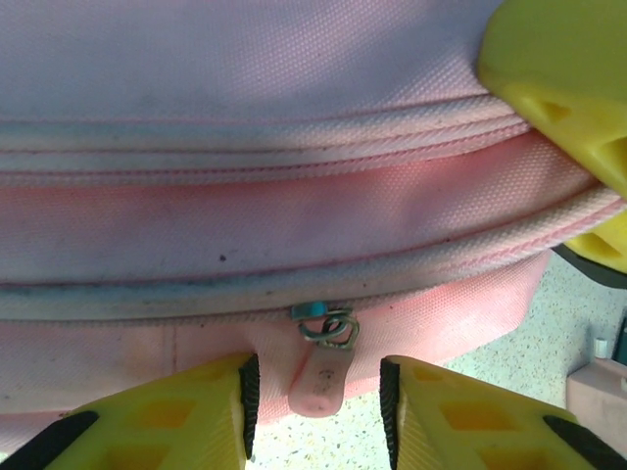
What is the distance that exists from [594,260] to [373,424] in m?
0.221

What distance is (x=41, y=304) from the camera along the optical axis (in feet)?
0.228

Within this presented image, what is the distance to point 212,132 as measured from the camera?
65 mm

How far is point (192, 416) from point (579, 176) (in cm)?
8.4

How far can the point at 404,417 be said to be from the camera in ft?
0.233

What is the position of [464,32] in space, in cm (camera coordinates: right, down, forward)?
(2.9, -3.8, 7.1)

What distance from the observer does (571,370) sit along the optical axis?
398mm

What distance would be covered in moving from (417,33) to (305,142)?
3.1 centimetres

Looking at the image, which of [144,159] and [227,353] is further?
[227,353]

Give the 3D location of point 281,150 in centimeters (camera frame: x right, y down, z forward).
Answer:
(-0.6, -1.5, 6.8)

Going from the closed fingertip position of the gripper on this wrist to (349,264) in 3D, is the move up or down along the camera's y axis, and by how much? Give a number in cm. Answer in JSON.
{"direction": "up", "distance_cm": 2.8}

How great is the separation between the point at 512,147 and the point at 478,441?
5.4cm

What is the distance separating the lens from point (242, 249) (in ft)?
0.240

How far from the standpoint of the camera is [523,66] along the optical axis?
64mm

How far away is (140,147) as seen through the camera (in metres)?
0.064

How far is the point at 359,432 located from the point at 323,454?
0.097ft

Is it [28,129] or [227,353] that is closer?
[28,129]

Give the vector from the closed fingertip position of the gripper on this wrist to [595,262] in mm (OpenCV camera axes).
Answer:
(71, -27, 3)

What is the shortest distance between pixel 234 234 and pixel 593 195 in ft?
0.230

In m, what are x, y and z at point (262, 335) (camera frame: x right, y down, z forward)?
(-0.012, 0.024, 0.090)

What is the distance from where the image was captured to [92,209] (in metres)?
0.071

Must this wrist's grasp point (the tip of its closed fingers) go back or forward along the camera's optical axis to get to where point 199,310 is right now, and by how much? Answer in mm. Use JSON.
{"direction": "back", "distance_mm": 21}

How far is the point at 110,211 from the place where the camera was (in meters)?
0.072

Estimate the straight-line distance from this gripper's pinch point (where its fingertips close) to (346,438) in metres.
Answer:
0.200

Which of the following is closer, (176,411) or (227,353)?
(176,411)
